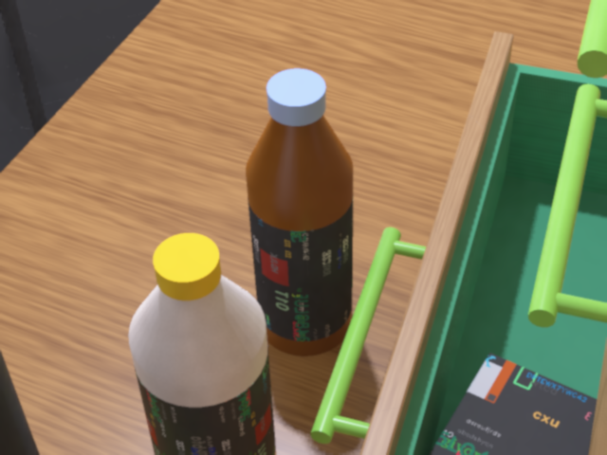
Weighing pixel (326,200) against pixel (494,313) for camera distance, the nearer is pixel (326,200).
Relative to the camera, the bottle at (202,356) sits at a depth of fifty-one centimetres.
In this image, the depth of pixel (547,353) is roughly sixty-five centimetres.
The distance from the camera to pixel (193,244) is fifty centimetres.
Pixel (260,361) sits fifty-three centimetres from the camera.
